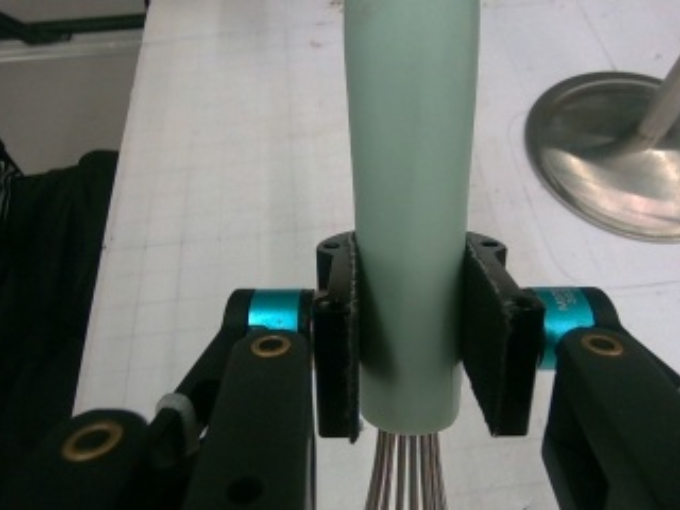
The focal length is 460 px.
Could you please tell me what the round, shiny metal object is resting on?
It is resting on the white surface with faint grid lines.
i need the depth for the green handle at column 413, row 202
8.7 cm
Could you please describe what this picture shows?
A black gripper with blue-teal accents holds a pale green handle with metal wires extending from its end, above a white surface with a faint grid, with a round metal object off to the right.
Estimate, in the real 3D scene, the distance from point column 523, row 194 to the green handle at column 413, row 202.
23.3 cm
